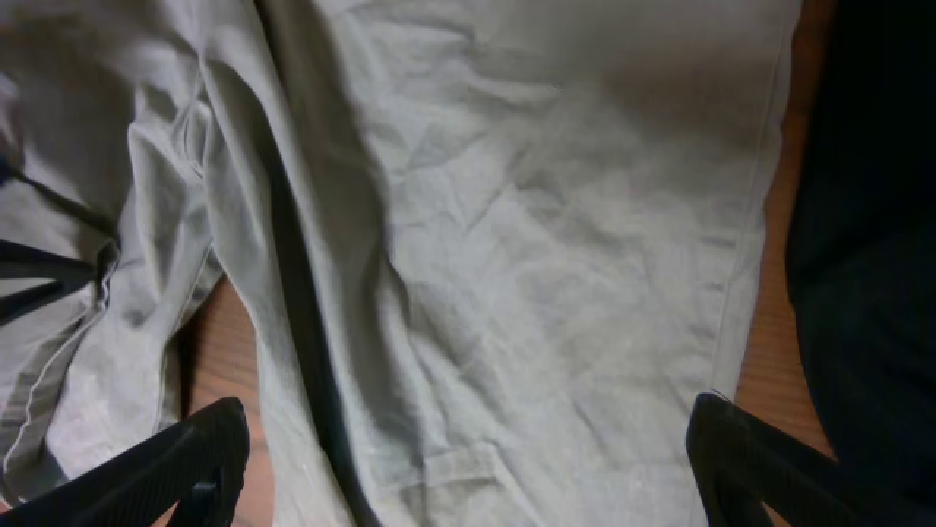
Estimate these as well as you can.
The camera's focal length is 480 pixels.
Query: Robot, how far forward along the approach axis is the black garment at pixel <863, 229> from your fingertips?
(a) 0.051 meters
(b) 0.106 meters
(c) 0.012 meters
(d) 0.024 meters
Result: (b)
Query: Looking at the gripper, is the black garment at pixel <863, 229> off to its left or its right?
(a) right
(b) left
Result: (a)
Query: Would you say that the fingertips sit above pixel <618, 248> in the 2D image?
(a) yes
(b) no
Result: (b)
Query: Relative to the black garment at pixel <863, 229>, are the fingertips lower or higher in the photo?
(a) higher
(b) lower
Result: (b)
